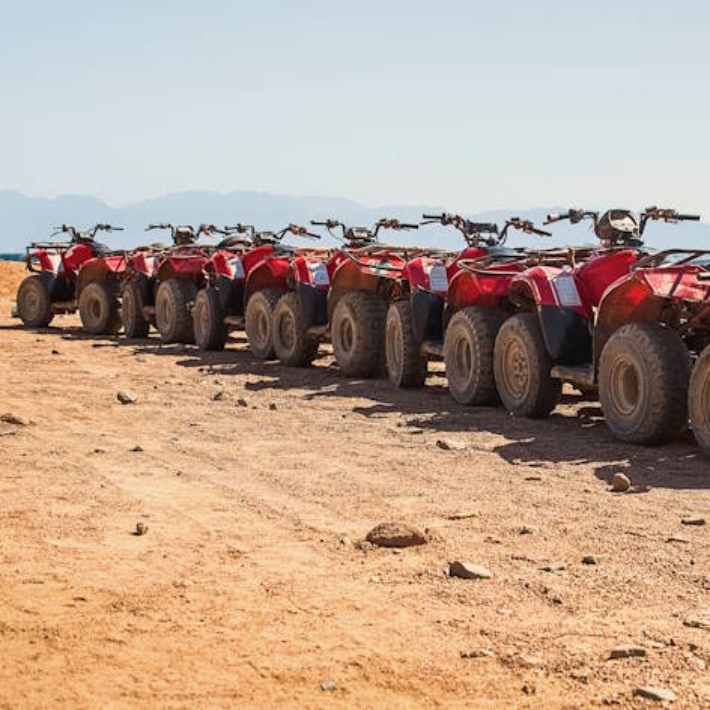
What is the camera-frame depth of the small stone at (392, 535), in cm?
609.4
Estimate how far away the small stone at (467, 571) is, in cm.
554.7
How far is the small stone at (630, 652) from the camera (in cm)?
450.4
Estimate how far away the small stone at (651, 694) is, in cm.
412.3
